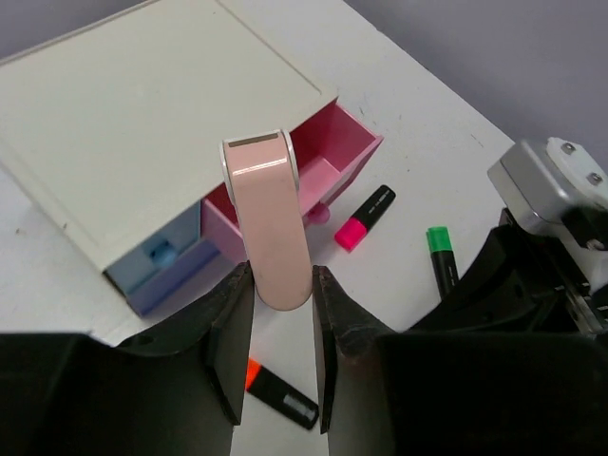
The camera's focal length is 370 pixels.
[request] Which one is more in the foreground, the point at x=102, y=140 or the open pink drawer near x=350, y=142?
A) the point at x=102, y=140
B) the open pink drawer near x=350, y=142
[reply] A)
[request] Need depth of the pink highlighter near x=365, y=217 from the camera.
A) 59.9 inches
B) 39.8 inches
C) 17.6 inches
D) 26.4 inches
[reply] C)
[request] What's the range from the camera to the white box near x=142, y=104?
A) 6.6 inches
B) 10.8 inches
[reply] B)
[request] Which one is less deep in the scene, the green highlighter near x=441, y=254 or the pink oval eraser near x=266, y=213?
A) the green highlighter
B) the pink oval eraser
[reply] B)
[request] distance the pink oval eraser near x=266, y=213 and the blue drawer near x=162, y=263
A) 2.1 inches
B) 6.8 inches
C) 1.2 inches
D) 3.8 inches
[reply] B)
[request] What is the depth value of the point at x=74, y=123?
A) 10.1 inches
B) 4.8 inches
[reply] A)
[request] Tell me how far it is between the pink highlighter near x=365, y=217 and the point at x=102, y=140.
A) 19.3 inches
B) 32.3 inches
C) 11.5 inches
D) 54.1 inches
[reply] C)
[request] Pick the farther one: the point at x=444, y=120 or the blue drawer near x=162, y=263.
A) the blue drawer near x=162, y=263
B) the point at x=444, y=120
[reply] B)
